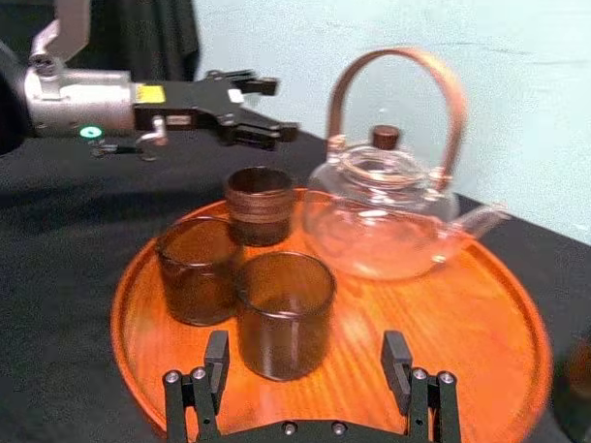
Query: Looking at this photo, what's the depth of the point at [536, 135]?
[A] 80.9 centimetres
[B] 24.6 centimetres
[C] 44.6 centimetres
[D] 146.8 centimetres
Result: [C]
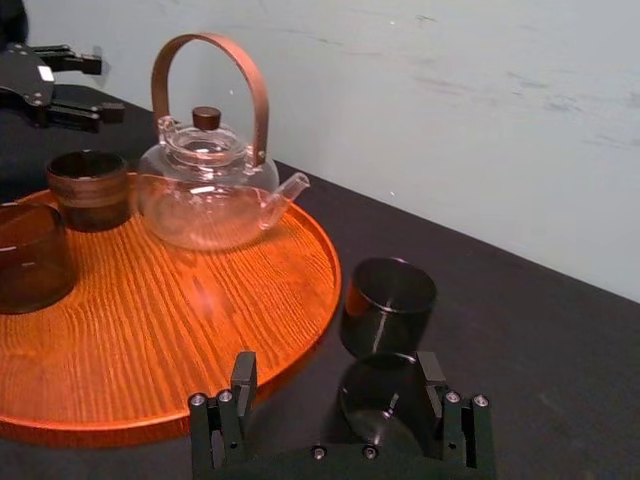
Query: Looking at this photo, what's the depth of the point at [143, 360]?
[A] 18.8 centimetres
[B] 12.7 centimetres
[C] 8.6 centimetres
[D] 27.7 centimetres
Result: [D]
